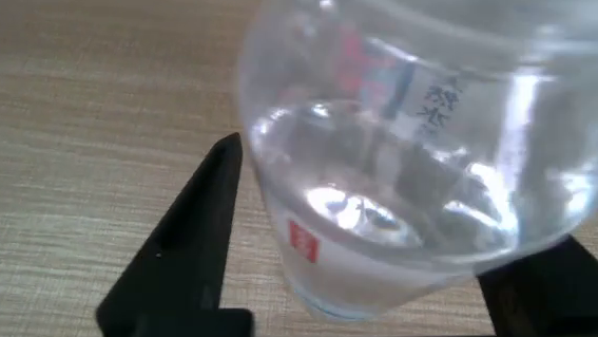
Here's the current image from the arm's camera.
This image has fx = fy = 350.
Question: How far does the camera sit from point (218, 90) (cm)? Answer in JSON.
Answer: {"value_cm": 24.1}

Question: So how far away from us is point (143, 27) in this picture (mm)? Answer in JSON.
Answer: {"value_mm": 259}

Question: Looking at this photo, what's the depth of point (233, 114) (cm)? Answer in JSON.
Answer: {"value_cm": 23.3}

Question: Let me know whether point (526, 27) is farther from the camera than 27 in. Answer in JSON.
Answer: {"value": false}

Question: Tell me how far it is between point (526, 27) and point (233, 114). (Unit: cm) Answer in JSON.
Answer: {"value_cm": 24.5}

